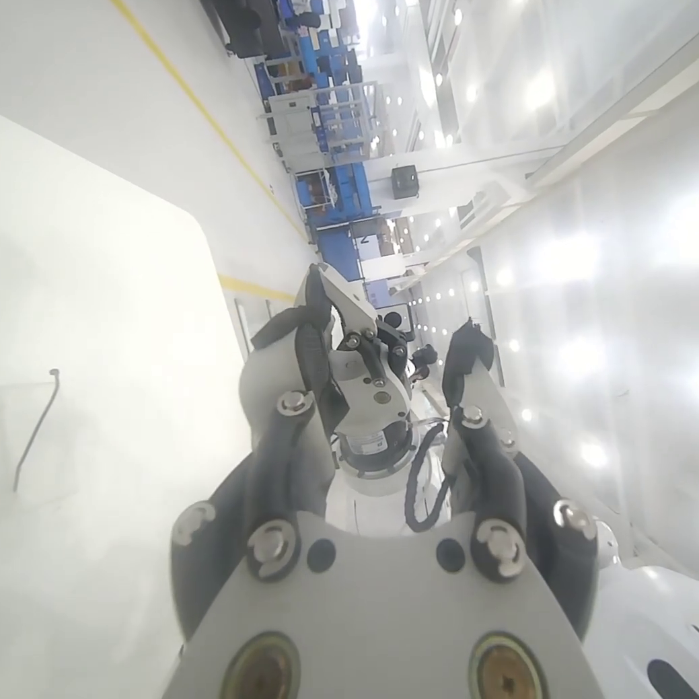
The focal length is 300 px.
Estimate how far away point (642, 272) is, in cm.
369.8
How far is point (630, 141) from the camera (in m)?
3.558
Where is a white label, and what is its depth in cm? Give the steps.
Position in the image: (375, 443)
Edges: (349, 447), (386, 441)
Apparent span = √((386 - 349)² + (447 - 441)²) = 37 px
True span ≈ 2.9 cm
Distance = focal length × true span / apparent span = 300 × 2.9 / 37 = 23.5 cm
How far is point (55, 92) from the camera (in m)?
1.134
